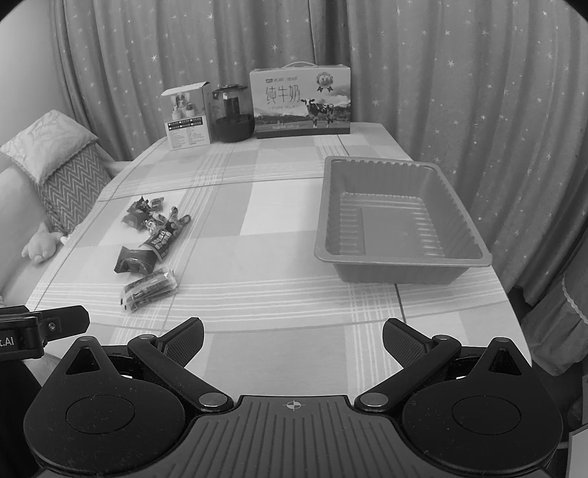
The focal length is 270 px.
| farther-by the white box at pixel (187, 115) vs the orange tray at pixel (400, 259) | 41.1 centimeters |
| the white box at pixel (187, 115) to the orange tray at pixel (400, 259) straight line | 72.2 centimeters |
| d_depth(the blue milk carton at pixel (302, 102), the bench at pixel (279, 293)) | 34.2 centimeters |
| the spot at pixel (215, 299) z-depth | 34.5 centimeters |
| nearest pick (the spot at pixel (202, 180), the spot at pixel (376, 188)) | the spot at pixel (376, 188) |
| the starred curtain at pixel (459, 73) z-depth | 64.4 centimeters |
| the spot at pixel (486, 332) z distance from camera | 27.1 centimeters |
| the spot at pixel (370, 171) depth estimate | 47.9 centimeters |
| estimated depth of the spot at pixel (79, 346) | 6.6 centimeters |
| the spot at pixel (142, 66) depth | 93.1 centimeters |
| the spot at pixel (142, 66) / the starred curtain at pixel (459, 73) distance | 132.1 centimeters |
